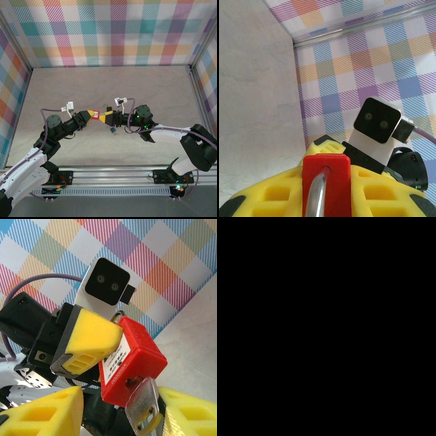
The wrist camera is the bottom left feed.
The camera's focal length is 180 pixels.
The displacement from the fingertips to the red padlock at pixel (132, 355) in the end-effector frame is 0.008 m to the right, 0.021 m up and 0.007 m forward.
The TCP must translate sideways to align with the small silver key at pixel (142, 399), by 0.012 m to the right.
